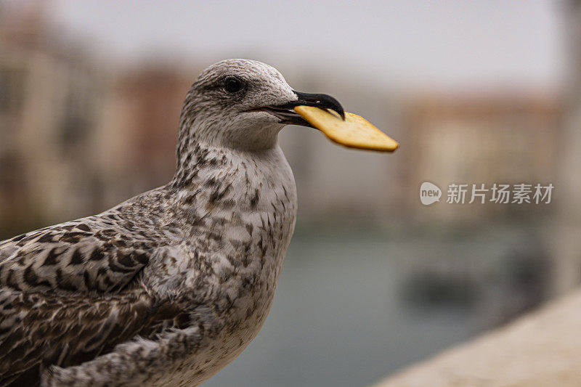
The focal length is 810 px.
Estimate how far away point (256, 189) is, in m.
0.657
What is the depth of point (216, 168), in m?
0.658
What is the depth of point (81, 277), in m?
0.615
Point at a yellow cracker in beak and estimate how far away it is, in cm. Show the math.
Pixel: (348, 129)
Endpoints: (294, 109), (396, 148)
Apparent size = sqrt((396 - 294)^2 + (148 - 109)^2) = 109 px
True size ≈ 8.3 cm
Depth = focal length * true size / apparent size = 810 * 8.3 / 109 = 61.7 cm
